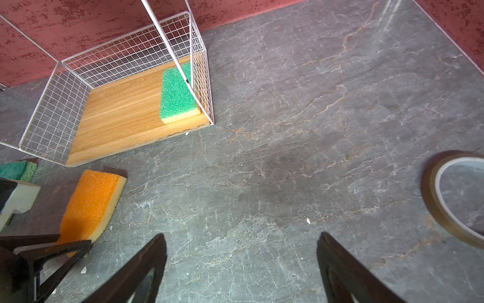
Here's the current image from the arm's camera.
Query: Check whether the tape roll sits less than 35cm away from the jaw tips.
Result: Yes
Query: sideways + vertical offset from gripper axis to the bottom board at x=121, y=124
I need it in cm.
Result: Left: 22.7cm / down: 2.6cm
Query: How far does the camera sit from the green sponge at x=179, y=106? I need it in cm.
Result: About 29.2cm
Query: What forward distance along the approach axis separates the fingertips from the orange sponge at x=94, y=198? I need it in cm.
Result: About 14.7cm
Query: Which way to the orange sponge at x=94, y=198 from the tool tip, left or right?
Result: Left
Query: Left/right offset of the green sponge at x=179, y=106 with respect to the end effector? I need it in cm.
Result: Left: 10.0cm
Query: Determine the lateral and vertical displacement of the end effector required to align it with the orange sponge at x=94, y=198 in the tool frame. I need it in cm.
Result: Left: 22.6cm / down: 10.1cm
